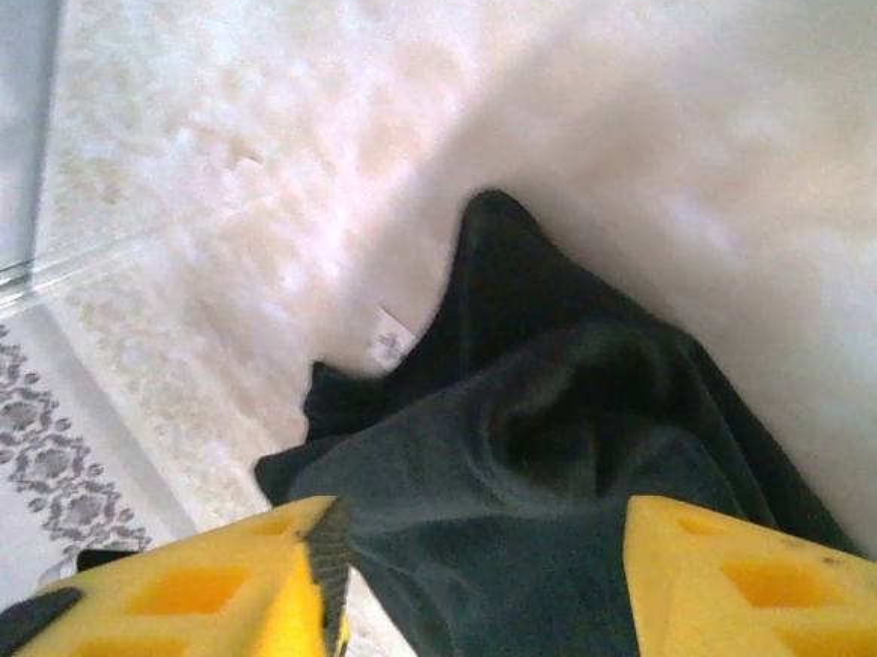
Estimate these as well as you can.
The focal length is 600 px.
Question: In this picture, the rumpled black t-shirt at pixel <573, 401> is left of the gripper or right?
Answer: Right

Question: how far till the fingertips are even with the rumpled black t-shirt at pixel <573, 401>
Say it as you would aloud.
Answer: Fifty-eight millimetres

